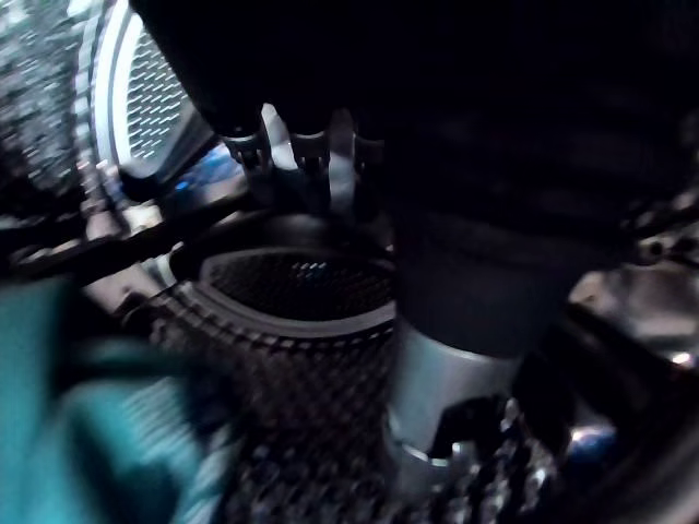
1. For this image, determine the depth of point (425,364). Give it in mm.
Point (425,364) lies at roughly 72 millimetres from the camera.
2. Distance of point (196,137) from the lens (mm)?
Point (196,137) sits 190 millimetres from the camera.
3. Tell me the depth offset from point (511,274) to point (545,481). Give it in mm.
The range offset of point (545,481) beyond point (511,274) is 69 millimetres.
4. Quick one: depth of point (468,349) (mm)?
The camera's distance to point (468,349) comes out to 69 millimetres.
